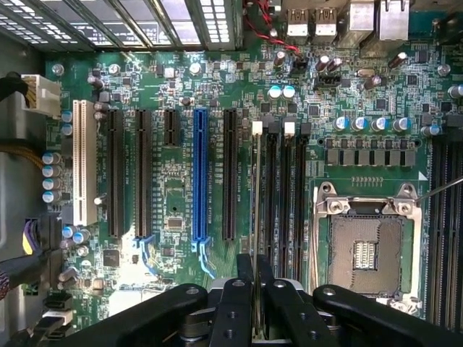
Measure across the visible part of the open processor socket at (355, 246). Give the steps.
Physical span ≈ 7.7 cm
Endpoints: (309, 246), (420, 248)
Apparent span = √((420 - 309)² + (248 - 246)²) = 111 px
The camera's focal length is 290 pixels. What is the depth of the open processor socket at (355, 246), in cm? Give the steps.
Depth = focal length · physical span / apparent span = 290 · 7.7 / 111 = 20.1 cm
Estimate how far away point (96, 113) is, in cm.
19.2
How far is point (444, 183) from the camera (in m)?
0.19
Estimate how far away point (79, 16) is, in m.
0.16
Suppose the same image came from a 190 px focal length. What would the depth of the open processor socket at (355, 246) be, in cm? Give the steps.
Depth = focal length · physical span / apparent span = 190 · 7.7 / 111 = 13.2 cm
